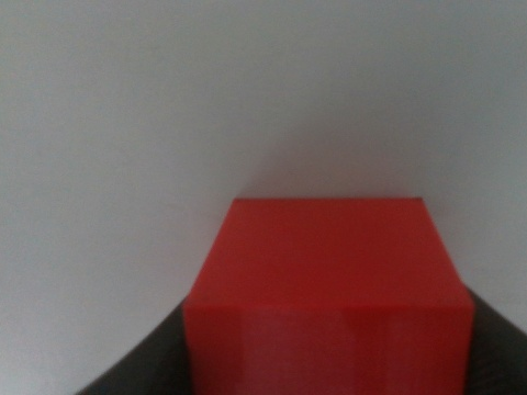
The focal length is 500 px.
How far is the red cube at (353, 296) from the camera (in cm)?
9.6
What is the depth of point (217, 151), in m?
0.126
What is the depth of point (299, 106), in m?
0.125
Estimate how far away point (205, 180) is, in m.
0.128
